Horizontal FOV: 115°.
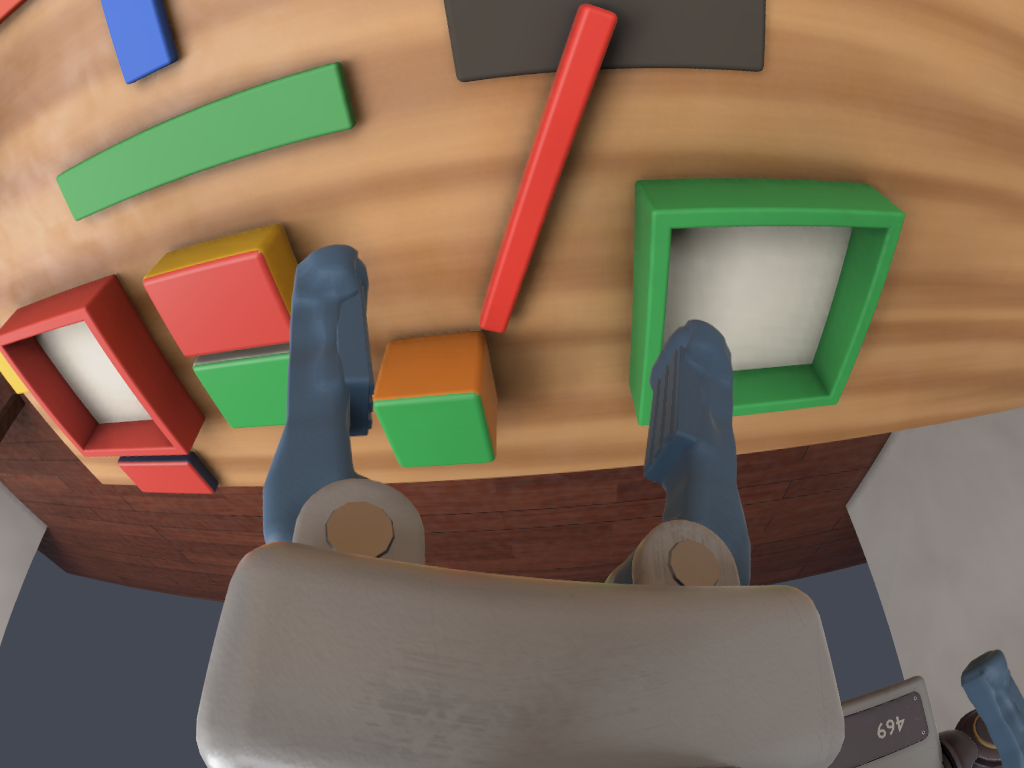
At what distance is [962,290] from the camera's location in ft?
0.785

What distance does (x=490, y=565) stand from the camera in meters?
2.106

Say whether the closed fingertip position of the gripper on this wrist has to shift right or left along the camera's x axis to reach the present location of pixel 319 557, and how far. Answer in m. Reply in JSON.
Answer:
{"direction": "left", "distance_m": 0.021}

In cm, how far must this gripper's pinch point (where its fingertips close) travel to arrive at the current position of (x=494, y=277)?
11.6

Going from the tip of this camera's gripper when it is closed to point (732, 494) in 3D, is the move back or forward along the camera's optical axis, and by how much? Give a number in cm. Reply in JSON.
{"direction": "back", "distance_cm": 3.5}

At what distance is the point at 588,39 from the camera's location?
154 millimetres

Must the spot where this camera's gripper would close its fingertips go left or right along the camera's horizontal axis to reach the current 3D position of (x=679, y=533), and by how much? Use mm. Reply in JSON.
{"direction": "right", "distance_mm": 25}

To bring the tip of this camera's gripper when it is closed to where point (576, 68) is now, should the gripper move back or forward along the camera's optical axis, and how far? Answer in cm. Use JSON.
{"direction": "forward", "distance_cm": 4.0}

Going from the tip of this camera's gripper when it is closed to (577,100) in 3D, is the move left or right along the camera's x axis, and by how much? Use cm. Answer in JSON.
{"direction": "right", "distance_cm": 2.3}

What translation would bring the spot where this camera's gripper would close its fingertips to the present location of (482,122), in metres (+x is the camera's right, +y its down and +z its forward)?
(-0.014, -0.092, 0.071)

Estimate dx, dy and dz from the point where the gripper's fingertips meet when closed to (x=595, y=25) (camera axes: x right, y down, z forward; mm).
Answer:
(28, -112, 28)

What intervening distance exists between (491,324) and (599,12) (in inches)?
6.00

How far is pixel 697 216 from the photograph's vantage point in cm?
18.6

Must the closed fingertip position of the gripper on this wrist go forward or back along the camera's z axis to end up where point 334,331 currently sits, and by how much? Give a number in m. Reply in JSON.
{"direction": "back", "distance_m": 0.031}

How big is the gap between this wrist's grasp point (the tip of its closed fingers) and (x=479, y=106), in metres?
0.119

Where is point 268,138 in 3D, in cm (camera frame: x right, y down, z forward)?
(-10.5, -10.6, 18.4)

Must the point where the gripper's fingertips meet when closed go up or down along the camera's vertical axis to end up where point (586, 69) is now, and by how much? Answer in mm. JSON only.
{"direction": "up", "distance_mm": 100}

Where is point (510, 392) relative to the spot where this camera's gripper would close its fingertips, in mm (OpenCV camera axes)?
(-3, 22, 182)
